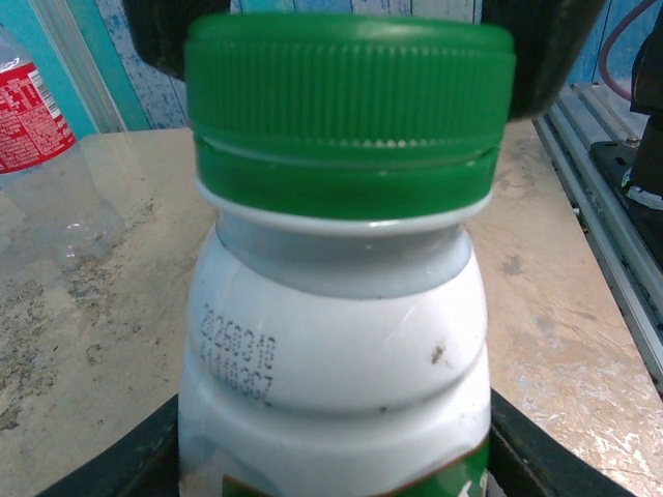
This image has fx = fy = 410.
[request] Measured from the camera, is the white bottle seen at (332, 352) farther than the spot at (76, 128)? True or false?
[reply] false
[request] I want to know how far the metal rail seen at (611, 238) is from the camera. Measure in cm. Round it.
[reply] The metal rail seen at (611, 238) sits about 32 cm away.
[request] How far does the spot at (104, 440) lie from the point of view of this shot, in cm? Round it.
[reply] It's about 23 cm away.
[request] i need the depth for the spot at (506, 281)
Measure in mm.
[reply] Somewhere near 288 mm.
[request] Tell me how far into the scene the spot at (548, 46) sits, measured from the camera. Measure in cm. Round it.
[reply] Roughly 4 cm.
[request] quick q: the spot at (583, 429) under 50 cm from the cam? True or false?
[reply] true
